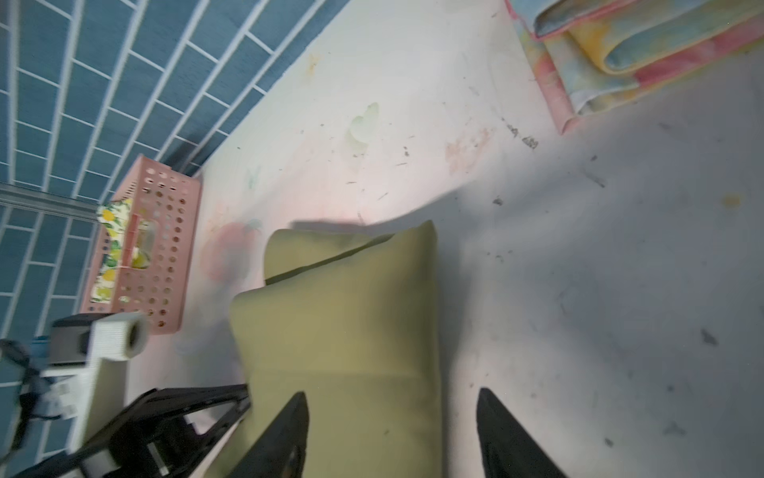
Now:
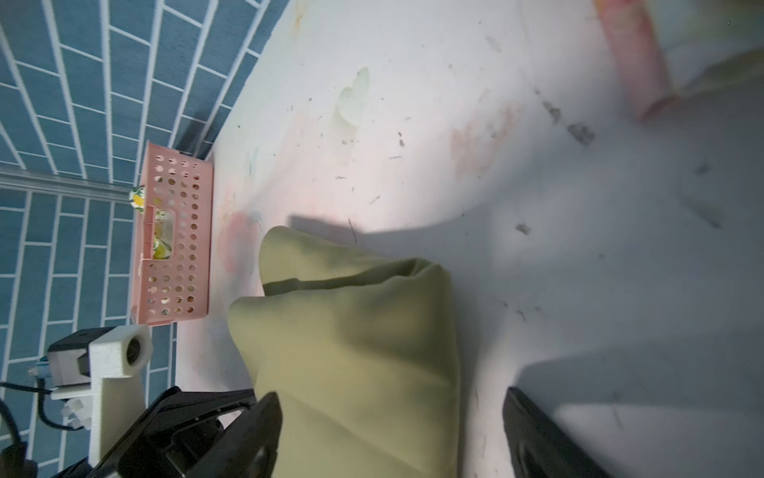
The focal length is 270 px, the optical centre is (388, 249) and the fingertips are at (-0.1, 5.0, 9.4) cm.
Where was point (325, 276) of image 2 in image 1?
[335, 253]
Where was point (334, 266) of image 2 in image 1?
[344, 245]
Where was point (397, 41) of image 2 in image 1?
[403, 86]
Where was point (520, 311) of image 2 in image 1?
[498, 255]
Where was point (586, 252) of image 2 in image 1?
[537, 211]
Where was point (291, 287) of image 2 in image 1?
[298, 271]
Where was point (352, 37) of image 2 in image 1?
[364, 81]
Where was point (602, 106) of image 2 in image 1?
[542, 126]
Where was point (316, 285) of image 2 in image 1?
[326, 261]
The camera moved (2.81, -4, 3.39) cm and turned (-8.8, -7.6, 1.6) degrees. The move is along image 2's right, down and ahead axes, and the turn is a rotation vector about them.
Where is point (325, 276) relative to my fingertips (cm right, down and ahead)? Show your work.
In image 1: (335, 253)
Lens distortion: small
Corrected for the turn = (335, 253) rotated by (8.8, 7.6, -1.6) degrees = (371, 212)
Shift in y = 212 - 276 = -64 px
Pixels from centre = 212 - 249 = -37 px
Depth = (focal length * move down - pixels from centre * move ahead) / shift = (270 * (-4) - (-37) * 3.39) / (-64) = (-1080 - (-125.43)) / (-64) = -954.57 / (-64) = 14.9 cm
Right of the camera = (x - centre x) * depth / focal length = (325 - 388) * 14.9 / 270 = -3.5 cm
Down from the camera = (y - centre y) * depth / focal length = (276 - 249) * 14.9 / 270 = 1.5 cm
Offset = (right, down, depth) - fingertips = (-3.5, 1.5, 14.9) - (-0.1, 5.0, 9.4) = (-3.4, -3.5, 5.5) cm
Between the fingers? no
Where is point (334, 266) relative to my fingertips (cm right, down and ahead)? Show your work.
In image 1: (344, 245)
Lens distortion: small
Corrected for the turn = (344, 245) rotated by (8.8, 7.6, -1.6) degrees = (379, 204)
Shift in y = 204 - 266 = -62 px
Pixels from centre = 204 - 249 = -45 px
Depth = (focal length * move down - pixels from centre * move ahead) / shift = (270 * (-4) - (-45) * 3.39) / (-62) = (-1080 - (-152.55)) / (-62) = -927.45 / (-62) = 15.0 cm
Right of the camera = (x - centre x) * depth / focal length = (334 - 388) * 15.0 / 270 = -3.0 cm
Down from the camera = (y - centre y) * depth / focal length = (266 - 249) * 15.0 / 270 = 0.9 cm
Offset = (right, down, depth) - fingertips = (-3.0, 0.9, 15.0) - (-0.1, 5.0, 9.4) = (-2.9, -4.1, 5.6) cm
Between the fingers? no
